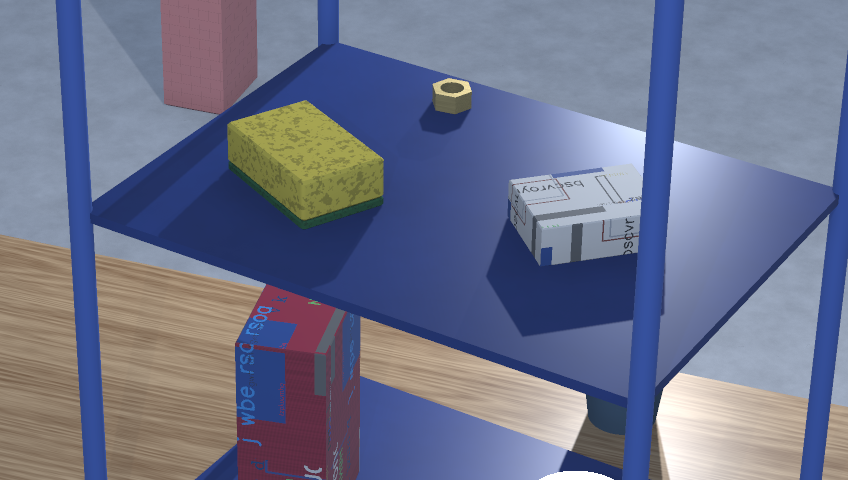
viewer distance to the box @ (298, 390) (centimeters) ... 181
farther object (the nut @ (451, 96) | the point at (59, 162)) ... point at (59, 162)
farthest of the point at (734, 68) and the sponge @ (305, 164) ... point at (734, 68)
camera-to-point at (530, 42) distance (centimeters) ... 463
